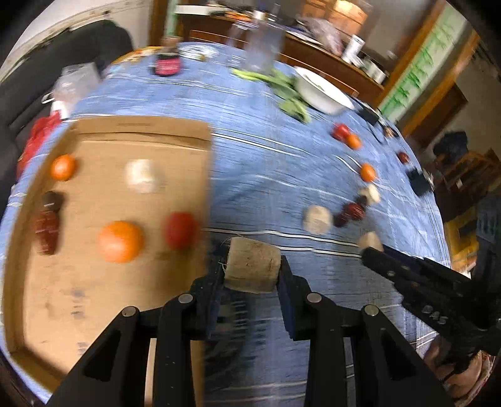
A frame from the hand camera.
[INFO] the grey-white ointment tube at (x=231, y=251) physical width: no grey-white ointment tube in this image
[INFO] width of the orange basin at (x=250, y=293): orange basin not found
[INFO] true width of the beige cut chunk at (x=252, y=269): 3.0 centimeters
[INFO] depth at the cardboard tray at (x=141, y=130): 19.0 centimeters
